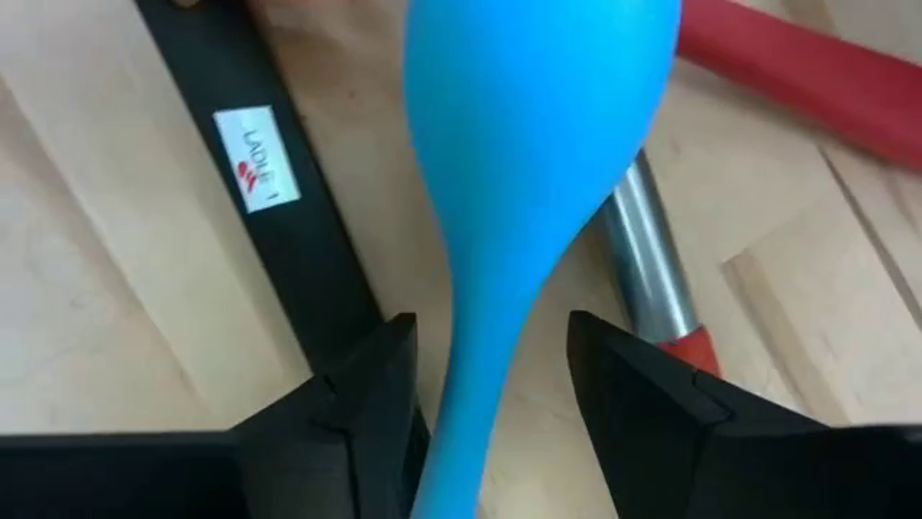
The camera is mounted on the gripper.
Input: Is it false that the metal shaft sits right of the photo's centre?
Output: no
Input: Which way should the camera turn, left or right, for the metal shaft to leave the frame before whatever is at the centre of the current view does?
Output: left
